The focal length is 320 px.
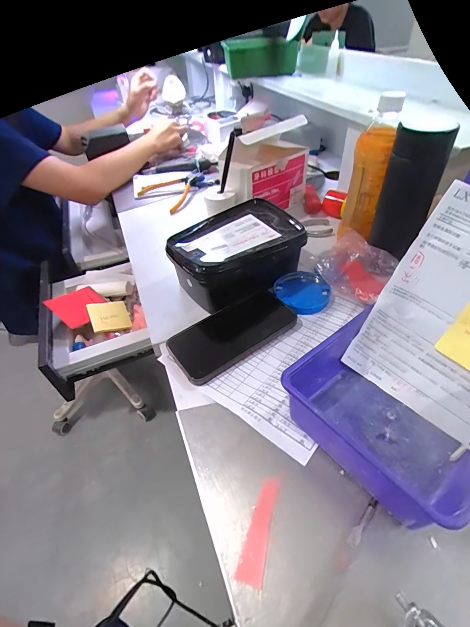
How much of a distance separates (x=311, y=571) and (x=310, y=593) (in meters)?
0.013

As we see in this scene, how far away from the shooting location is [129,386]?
126.5 cm

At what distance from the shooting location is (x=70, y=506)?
1.071 meters

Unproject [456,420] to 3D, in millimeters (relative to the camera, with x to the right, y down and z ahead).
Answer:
(217, 105, 315)

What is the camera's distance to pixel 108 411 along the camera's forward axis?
1306mm

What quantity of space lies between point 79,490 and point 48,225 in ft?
2.900

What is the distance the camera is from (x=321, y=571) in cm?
23.9

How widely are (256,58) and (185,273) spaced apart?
685mm

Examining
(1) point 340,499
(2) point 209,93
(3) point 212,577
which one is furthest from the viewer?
(2) point 209,93

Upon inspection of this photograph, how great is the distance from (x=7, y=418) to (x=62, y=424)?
516 mm

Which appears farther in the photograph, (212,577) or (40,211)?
(212,577)

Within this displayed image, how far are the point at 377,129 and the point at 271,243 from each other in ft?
0.647

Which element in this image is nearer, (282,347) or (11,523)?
(282,347)

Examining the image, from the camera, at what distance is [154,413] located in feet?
4.183

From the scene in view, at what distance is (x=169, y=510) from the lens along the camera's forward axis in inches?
41.16

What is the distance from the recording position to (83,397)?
4.245 feet

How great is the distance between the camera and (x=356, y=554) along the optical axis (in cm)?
24.4

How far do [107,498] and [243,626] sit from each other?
103.9cm

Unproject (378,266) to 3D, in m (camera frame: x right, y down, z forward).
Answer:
(0.208, -0.069, 0.466)

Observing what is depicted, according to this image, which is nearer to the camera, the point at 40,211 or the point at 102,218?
the point at 40,211

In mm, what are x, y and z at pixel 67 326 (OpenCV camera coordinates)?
(-337, 26, 647)

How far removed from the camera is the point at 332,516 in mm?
263

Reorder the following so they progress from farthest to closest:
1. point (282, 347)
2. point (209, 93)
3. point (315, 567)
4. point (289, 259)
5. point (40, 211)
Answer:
point (209, 93)
point (40, 211)
point (289, 259)
point (282, 347)
point (315, 567)
